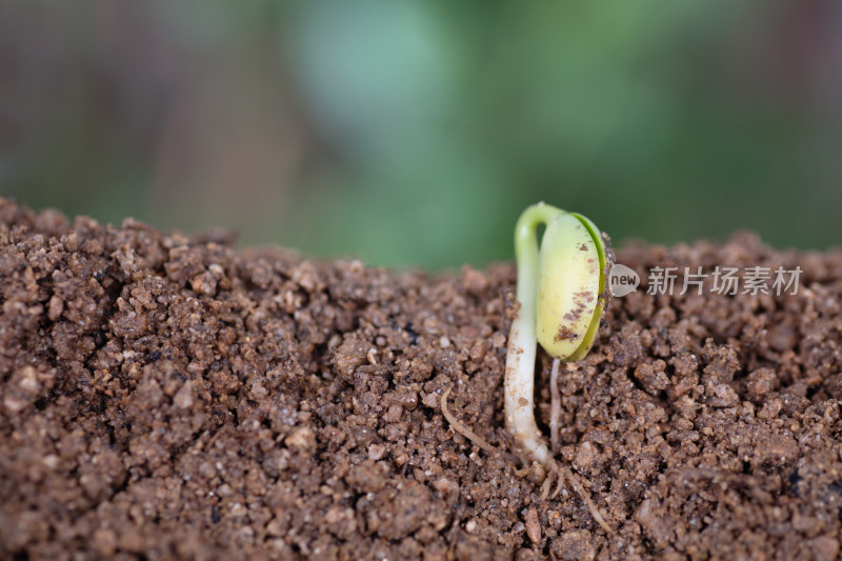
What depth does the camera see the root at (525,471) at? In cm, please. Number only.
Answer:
9.6
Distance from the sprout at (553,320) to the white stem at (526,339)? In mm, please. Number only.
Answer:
6
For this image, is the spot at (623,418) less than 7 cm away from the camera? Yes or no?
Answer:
No
